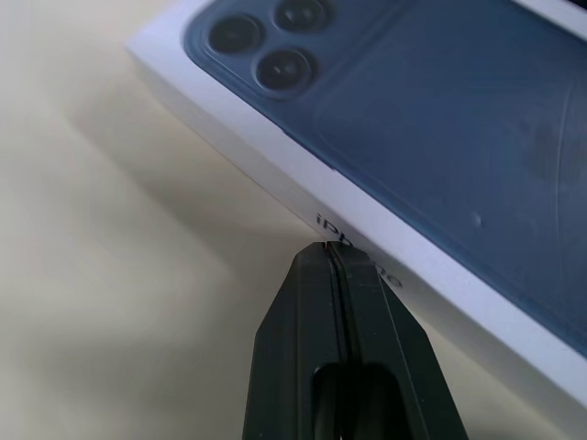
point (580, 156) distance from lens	8.6 cm
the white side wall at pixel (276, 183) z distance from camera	9.2 cm
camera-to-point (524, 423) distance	9.5 cm
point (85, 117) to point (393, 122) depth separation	2.3 cm
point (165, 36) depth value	9.5 cm
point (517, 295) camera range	7.6 cm
